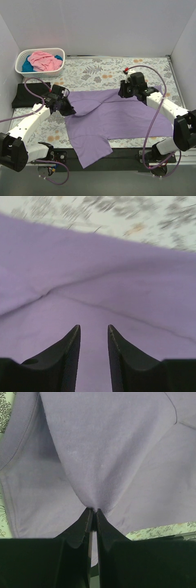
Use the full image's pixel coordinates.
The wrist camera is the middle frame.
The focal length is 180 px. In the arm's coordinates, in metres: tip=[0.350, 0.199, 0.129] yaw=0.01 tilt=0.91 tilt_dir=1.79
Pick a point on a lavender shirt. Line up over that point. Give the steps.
Lavender shirt: pixel (131, 295)
Where the gripper would land: (114, 319)
Gap right in the image ≈ 0.023 m
Gap up in the image ≈ 0.035 m
Image right, in the arm's axes = (cos(yaw), sin(yaw)) = (cos(0.01), sin(0.01)) = (1.000, 0.010)
Image up, in the arm's axes = (-sin(yaw), cos(yaw)) = (-0.010, 1.000)
Move = gap right * image right + gap up * image up = 0.023 * (1.000, 0.010) + 0.035 * (-0.010, 1.000) = (0.023, 0.035) m
New position = tip + move = (0.350, 0.199) + (0.023, 0.035) = (0.373, 0.234) m
Distance to move = sqrt(0.023^2 + 0.035^2) = 0.042 m
Lined up to begin with (within 0.02 m)? 0.042 >= 0.02, so no
